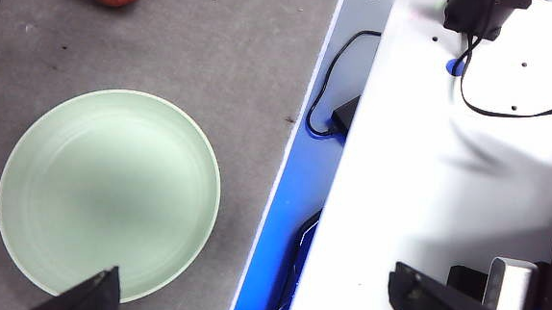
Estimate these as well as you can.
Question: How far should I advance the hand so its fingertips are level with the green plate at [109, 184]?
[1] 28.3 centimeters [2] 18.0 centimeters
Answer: [1] 28.3 centimeters

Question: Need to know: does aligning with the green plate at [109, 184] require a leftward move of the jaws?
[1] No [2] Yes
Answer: [2] Yes

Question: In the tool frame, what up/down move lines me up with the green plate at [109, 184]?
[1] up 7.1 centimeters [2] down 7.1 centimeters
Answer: [2] down 7.1 centimeters

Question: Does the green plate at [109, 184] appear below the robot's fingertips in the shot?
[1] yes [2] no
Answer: [2] no

